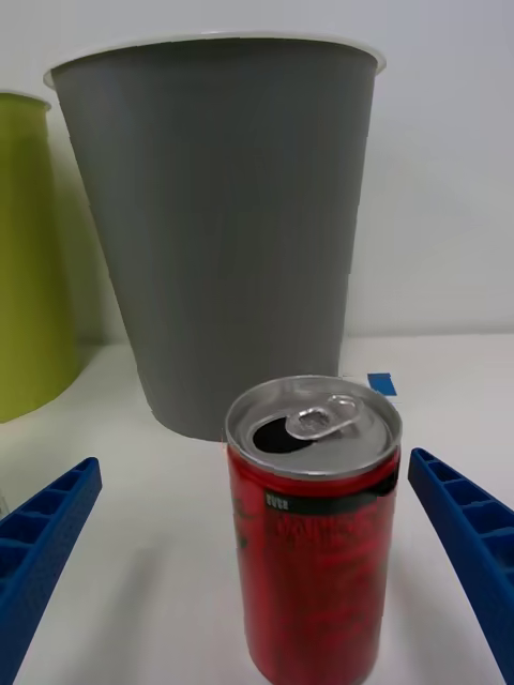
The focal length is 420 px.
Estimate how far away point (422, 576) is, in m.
0.19
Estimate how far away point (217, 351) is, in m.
0.26
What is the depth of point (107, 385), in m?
0.38
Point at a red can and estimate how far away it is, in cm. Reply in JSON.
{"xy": [314, 524], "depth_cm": 11.0}
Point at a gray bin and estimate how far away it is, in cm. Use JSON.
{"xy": [229, 214], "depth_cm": 21.8}
